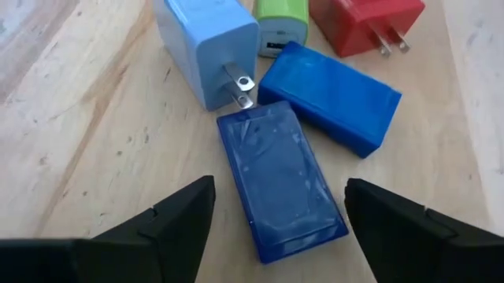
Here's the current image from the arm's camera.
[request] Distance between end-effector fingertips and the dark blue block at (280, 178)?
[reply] Around 1.2 centimeters, I'd say.
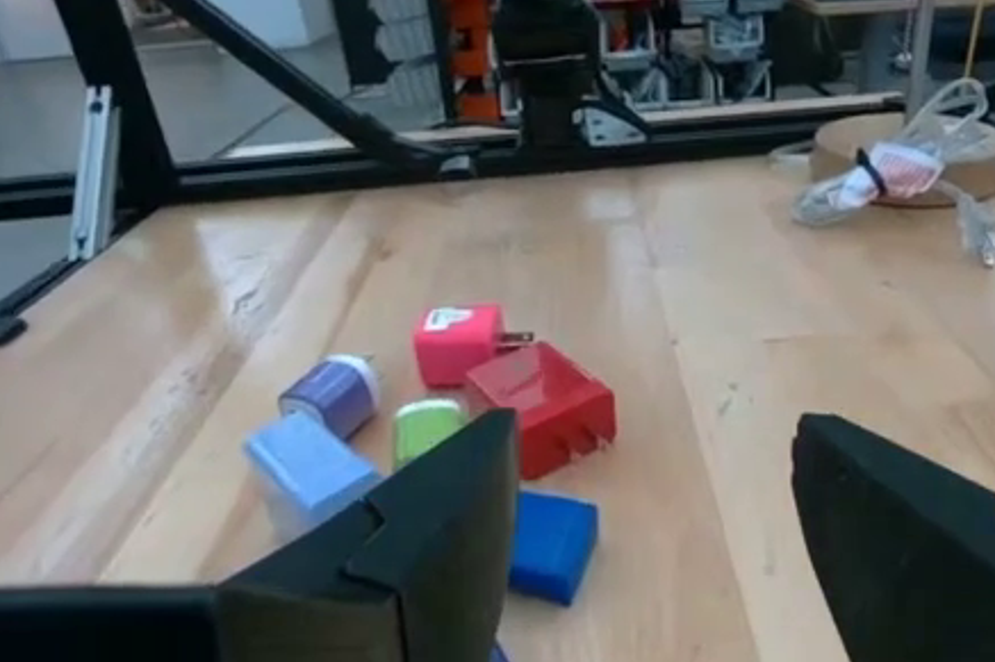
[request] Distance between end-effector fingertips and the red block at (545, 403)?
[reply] Around 20.1 centimeters, I'd say.
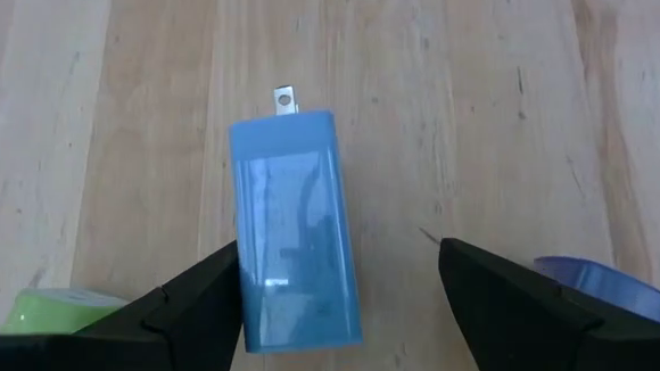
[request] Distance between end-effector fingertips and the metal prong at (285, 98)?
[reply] Around 6.3 centimeters, I'd say.
